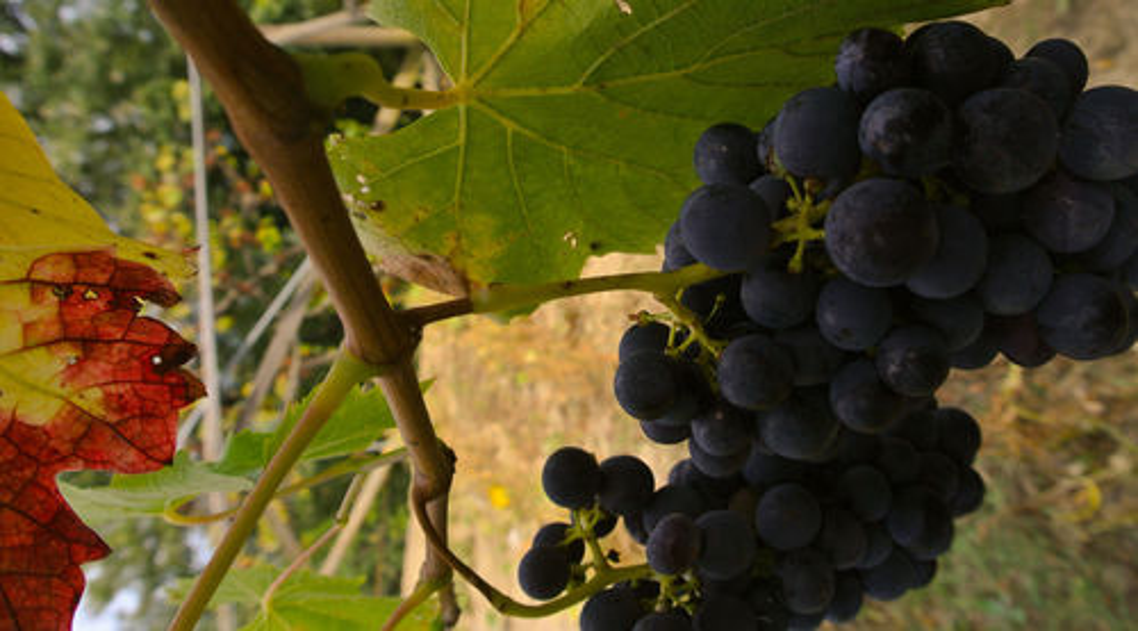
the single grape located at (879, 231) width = 1.4 cm.
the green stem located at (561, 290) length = 4.7 cm.
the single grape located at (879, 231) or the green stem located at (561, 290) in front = The single grape.
